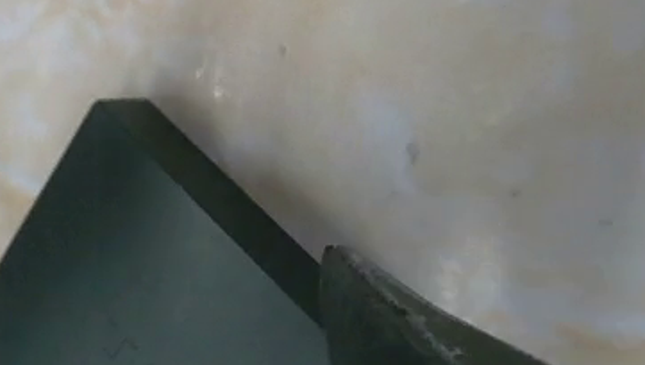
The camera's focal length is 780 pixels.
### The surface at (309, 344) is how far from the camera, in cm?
18.8

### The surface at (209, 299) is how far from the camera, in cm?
19.7

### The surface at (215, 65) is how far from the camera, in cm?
21.8

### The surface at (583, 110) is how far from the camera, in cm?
18.4

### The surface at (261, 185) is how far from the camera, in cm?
21.6

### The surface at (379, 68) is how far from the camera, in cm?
20.0

